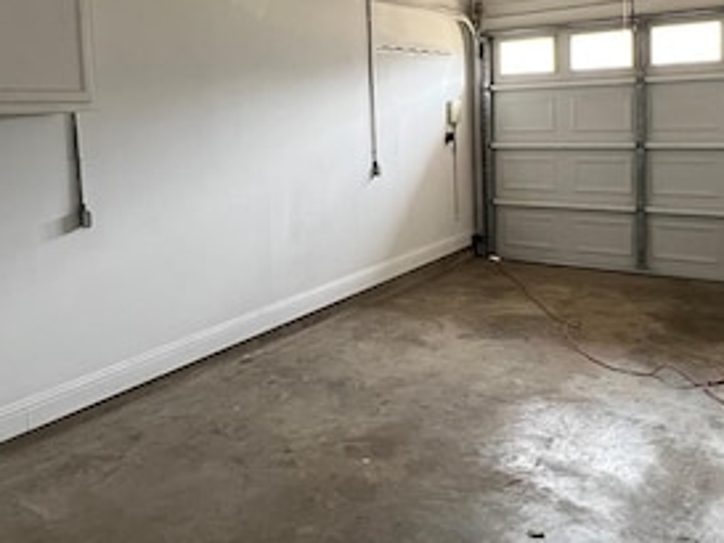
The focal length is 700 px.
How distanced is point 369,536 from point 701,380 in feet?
7.06

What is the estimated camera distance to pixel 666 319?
4828mm

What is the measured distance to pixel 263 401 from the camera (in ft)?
12.0

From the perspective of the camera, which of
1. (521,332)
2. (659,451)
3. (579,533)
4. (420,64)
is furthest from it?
(420,64)

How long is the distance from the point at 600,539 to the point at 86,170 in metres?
2.68

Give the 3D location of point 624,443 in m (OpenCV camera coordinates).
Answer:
(1.09, 0.69, 3.14)

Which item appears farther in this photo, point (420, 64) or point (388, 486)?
point (420, 64)

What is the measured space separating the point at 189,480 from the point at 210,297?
1.45m

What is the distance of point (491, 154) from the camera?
21.8 ft

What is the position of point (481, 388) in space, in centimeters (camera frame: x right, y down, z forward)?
(60, 56, 376)

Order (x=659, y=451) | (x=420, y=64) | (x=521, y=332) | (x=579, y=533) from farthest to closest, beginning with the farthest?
(x=420, y=64) → (x=521, y=332) → (x=659, y=451) → (x=579, y=533)

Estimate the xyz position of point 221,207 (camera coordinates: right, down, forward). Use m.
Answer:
(-0.85, -0.41, 4.16)

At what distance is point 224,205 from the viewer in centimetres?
417

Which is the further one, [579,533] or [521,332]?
[521,332]

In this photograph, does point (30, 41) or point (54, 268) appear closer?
point (30, 41)

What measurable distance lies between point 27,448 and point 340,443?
4.54 ft

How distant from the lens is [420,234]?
240 inches

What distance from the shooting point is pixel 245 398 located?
368cm

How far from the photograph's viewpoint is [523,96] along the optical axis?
6.38 m

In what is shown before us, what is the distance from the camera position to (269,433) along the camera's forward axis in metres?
3.31

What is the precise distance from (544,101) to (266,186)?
3.07 m

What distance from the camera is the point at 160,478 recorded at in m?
2.93

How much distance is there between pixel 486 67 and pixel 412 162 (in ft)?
4.64
